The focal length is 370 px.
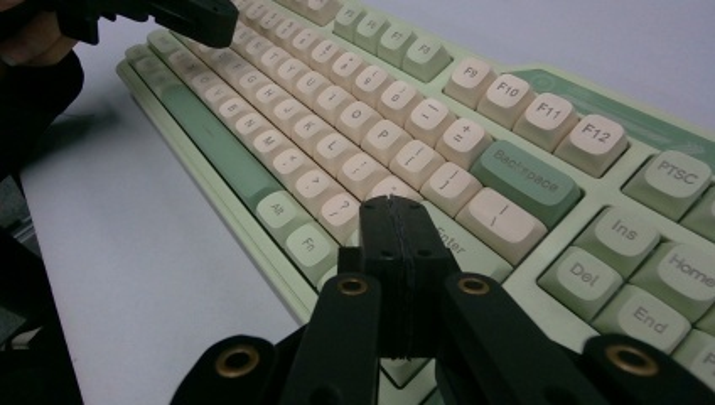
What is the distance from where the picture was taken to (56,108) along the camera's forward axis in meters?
0.247

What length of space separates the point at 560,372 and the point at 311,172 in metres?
0.127

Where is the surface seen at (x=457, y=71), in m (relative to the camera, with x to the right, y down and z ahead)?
(0.045, -0.058, 0.164)

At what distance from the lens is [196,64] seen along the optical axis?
0.228 m

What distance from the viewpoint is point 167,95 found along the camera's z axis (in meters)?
0.222

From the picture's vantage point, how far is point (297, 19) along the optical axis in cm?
23.0

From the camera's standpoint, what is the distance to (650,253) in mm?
114

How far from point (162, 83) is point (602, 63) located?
257mm

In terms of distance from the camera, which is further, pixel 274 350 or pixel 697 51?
pixel 697 51

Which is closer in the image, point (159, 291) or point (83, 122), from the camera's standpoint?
point (159, 291)

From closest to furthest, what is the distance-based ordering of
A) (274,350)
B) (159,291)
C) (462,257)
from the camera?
(274,350)
(462,257)
(159,291)

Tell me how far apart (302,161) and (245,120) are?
0.047 meters

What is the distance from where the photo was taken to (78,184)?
23.8 centimetres

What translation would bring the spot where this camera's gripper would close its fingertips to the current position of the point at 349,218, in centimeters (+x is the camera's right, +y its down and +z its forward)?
(-1.2, 0.0, 3.2)

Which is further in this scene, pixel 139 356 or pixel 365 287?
pixel 139 356

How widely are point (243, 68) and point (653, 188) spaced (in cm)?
20.3

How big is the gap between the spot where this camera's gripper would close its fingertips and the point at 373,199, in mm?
10

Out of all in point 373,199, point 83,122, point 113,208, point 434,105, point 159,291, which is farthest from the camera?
point 83,122

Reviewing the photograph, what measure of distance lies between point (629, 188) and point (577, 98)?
0.147ft

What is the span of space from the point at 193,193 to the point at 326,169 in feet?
0.304

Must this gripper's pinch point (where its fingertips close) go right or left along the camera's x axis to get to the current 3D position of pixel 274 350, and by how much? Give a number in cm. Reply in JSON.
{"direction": "left", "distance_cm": 2.2}

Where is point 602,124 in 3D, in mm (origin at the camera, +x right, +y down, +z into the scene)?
(89, -28, 131)

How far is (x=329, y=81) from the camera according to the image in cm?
18.9

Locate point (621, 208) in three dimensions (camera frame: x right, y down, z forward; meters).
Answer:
(0.087, 0.002, 0.119)

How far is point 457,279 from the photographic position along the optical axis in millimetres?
71

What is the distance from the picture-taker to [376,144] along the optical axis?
6.34 inches

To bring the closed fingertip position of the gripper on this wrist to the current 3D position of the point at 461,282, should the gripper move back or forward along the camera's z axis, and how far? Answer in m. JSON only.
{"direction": "back", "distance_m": 0.042}
